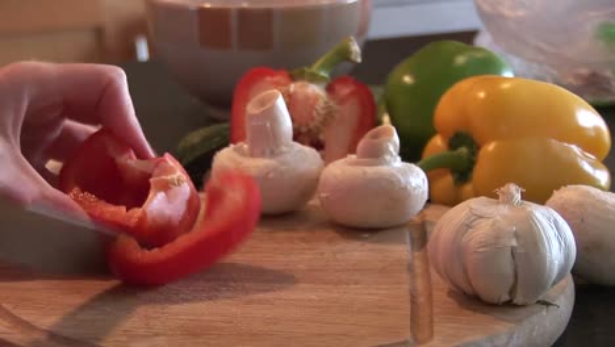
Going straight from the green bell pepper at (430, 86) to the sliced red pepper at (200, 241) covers 0.228 meters.
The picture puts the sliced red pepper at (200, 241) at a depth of 0.580 meters.
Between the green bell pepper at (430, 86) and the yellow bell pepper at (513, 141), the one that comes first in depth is the yellow bell pepper.
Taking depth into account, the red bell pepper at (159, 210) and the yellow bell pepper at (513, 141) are 0.177 meters apart.
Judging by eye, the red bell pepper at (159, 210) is 0.595 meters from the camera.
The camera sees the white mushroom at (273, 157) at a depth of 0.648 meters.
